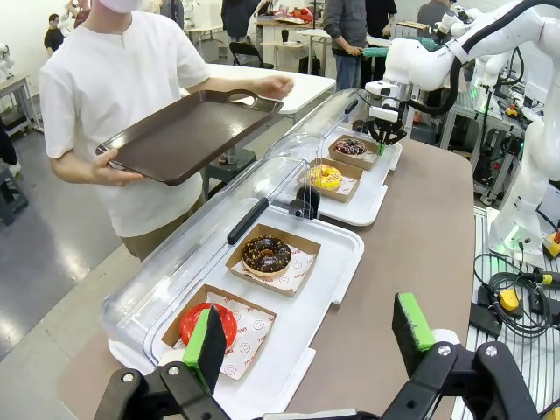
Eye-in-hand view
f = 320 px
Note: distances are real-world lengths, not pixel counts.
Tell me how far it is between the point at column 156, row 56 and the point at column 489, row 171.
Answer:
Around 257cm.
From this vantage point, how far off is the point at column 489, row 171?
Answer:
Around 221cm.
Give the depth of the point at column 311, row 87 relative to the camera.
Answer:
Around 144cm.
What's the camera depth reading for the point at column 325, row 48?
Answer:
Around 306cm.
